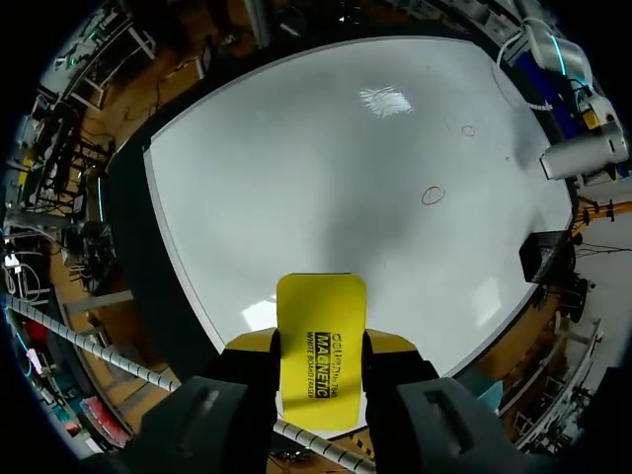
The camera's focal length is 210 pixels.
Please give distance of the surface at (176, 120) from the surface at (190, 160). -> 10.2 cm
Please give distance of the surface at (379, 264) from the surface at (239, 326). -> 18.8 cm
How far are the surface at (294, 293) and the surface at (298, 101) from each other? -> 26.4 cm
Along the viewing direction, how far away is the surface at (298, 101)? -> 24.1 cm
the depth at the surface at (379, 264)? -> 23.5 cm
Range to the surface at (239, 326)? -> 23.1 cm
